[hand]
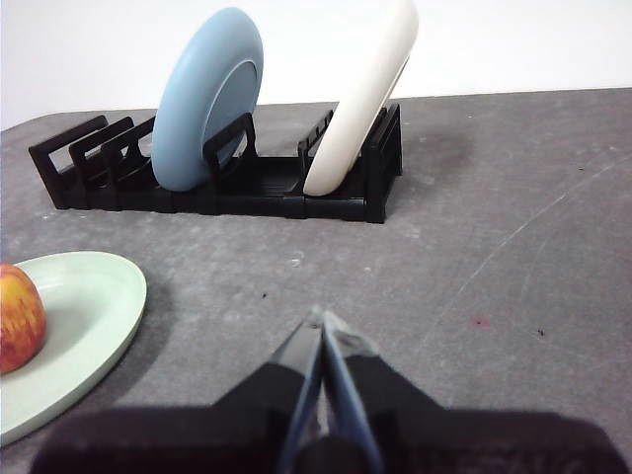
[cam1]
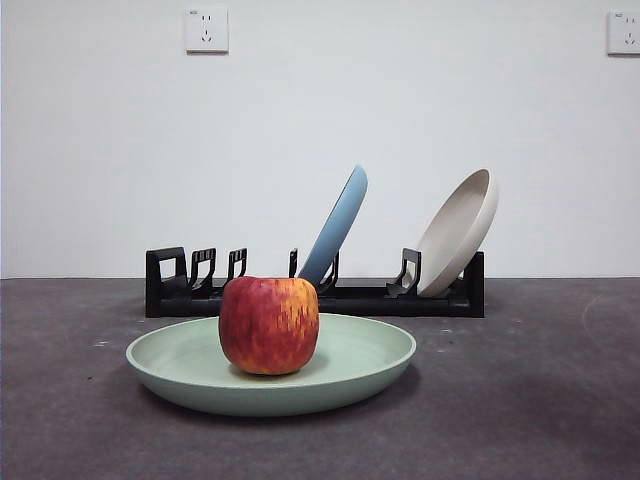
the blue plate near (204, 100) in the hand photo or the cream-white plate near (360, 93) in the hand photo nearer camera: cream-white plate
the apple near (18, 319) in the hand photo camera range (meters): 0.29
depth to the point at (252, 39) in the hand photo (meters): 0.44
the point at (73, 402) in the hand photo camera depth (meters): 0.28
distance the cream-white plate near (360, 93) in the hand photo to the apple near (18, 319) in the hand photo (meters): 0.28
